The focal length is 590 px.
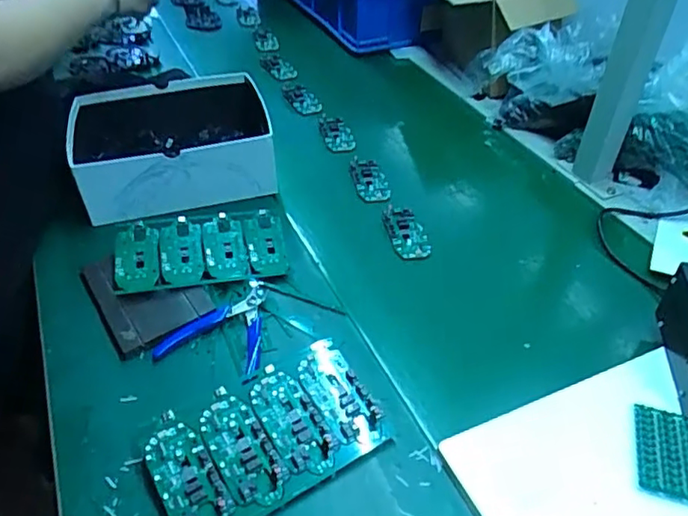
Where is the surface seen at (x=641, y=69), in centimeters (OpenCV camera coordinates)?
(37.1, -23.5, 73.5)

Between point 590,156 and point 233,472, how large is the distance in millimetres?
636

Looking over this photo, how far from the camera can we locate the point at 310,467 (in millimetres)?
476

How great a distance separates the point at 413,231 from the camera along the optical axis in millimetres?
733

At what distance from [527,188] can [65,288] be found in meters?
0.716

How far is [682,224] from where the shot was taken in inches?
30.75

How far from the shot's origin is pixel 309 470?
0.475m

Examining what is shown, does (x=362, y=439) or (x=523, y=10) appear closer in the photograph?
(x=362, y=439)

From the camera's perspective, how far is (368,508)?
0.460m

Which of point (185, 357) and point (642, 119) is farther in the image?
point (642, 119)

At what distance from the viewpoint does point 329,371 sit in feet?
1.747

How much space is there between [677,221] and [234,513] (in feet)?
2.199

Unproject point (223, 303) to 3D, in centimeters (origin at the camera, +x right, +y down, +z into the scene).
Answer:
(-12.1, 4.7, 59.6)

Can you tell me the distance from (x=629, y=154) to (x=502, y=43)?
25.4 centimetres

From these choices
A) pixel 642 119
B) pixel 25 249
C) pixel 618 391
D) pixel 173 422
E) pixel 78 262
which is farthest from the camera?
pixel 642 119

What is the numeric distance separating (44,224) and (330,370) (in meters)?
0.417

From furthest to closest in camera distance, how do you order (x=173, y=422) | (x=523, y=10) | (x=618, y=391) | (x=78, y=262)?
(x=523, y=10) → (x=78, y=262) → (x=618, y=391) → (x=173, y=422)

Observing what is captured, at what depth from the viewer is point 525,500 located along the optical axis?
0.457 meters

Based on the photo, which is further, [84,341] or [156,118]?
[156,118]

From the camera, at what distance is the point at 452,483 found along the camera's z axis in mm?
475

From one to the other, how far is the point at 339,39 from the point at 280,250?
654mm

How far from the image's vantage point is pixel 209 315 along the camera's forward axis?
1.903ft

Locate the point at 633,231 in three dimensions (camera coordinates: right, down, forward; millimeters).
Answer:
(387, -35, 786)
